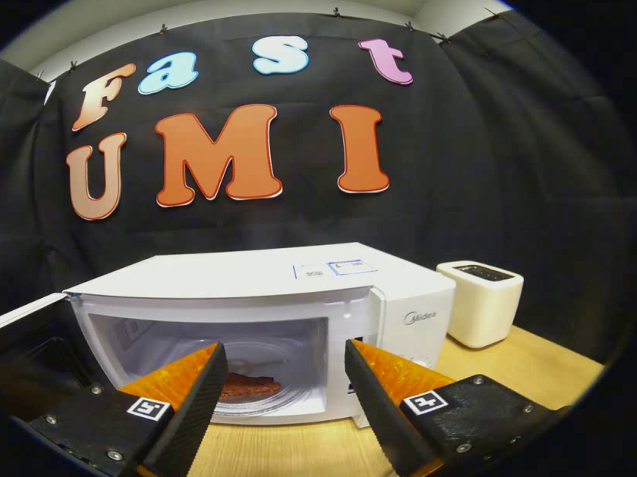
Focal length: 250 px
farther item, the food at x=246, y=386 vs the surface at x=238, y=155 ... surface at x=238, y=155
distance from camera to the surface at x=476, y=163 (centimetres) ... 73.4
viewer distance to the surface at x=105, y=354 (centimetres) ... 18.4
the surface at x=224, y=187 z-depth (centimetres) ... 60.3
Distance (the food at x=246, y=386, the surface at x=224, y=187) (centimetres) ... 53.4
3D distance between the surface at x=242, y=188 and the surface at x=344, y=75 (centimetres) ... 53.4
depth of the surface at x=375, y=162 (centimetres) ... 66.7
